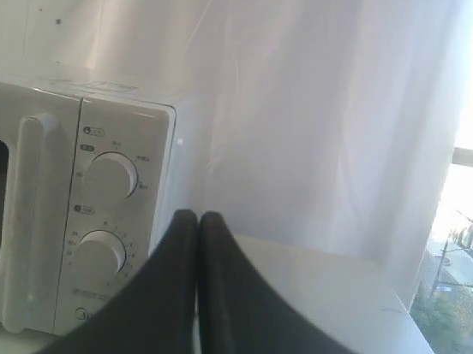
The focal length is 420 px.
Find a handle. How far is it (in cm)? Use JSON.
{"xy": [34, 127], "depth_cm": 35.6}
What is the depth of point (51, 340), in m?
0.450
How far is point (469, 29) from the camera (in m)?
0.722
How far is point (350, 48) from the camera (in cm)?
76.7
